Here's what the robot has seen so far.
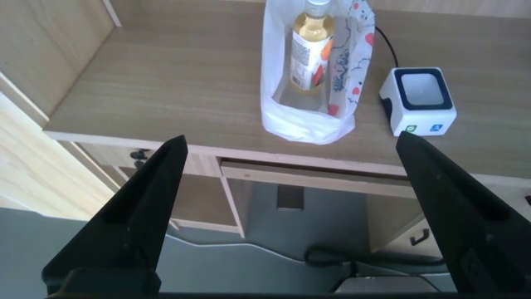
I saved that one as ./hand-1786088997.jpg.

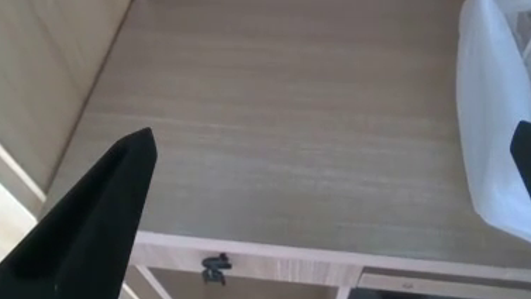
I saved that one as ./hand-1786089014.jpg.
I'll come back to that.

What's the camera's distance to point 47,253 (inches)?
3.6 inches

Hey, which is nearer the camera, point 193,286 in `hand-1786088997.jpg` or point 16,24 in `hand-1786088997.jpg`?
point 16,24 in `hand-1786088997.jpg`

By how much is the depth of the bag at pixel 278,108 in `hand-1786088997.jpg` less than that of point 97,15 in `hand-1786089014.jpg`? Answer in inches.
5.0 inches

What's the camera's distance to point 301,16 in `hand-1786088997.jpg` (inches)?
16.8 inches

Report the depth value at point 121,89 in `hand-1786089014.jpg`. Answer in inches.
20.1 inches

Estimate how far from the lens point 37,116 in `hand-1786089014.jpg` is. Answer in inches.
16.8 inches

